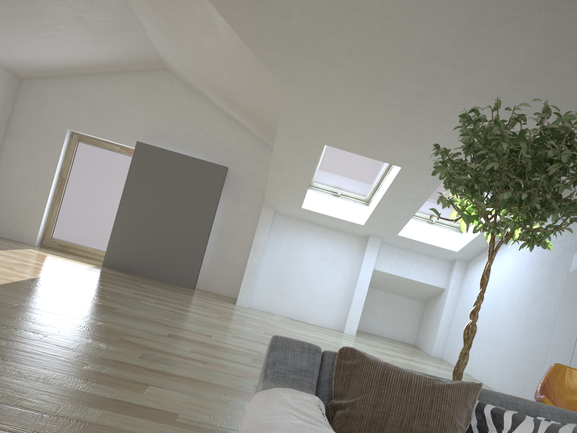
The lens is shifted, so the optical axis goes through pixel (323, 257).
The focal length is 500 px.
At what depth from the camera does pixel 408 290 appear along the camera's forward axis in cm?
915

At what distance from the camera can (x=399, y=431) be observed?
5.38ft

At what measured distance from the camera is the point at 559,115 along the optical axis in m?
2.26

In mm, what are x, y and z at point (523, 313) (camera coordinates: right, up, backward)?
(2578, -716, -6426)

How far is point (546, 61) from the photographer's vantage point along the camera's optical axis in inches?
177

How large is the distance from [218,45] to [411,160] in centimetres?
266

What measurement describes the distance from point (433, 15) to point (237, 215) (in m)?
5.64

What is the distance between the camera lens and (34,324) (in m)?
3.75

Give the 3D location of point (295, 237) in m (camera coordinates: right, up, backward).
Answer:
(-0.47, 0.34, -8.44)

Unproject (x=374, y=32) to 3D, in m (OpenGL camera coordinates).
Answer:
(0.48, 2.07, -4.59)

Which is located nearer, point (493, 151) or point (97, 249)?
point (493, 151)

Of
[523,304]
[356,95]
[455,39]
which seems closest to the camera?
[455,39]

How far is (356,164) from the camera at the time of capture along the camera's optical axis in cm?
729

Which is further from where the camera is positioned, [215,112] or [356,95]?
[215,112]

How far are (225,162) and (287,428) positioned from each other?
8352 mm

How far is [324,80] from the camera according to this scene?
5.31 metres

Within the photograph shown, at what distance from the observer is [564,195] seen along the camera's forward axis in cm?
624

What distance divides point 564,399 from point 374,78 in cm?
349

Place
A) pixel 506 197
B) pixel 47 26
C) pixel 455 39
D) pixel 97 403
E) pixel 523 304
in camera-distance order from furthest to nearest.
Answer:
pixel 47 26
pixel 523 304
pixel 455 39
pixel 97 403
pixel 506 197

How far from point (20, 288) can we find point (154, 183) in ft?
13.5

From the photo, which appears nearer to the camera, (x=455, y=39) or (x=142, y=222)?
(x=455, y=39)

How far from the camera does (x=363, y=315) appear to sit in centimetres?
943

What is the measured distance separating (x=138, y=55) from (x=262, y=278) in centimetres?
423
